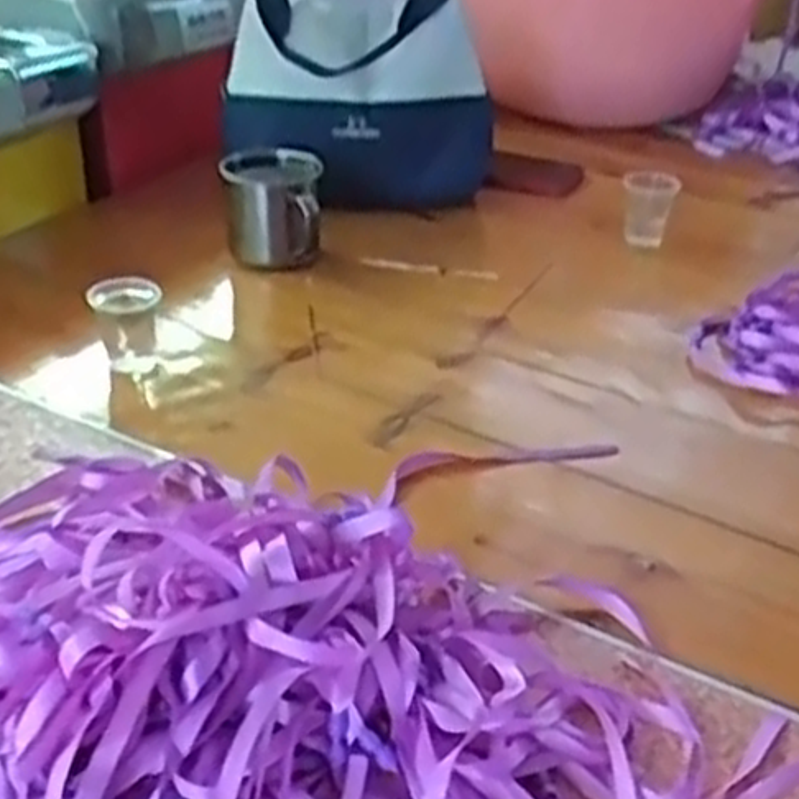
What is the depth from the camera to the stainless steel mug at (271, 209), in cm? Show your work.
Edge pixels: (270, 149), (270, 271)
Actual span across the line of sight ≈ 10.6 cm
Apparent span = 271 - 149 = 122 px
Focal length ≈ 1170 px
Distance = focal length · actual span / apparent span = 1170 · 10.6 / 122 = 101.7 cm
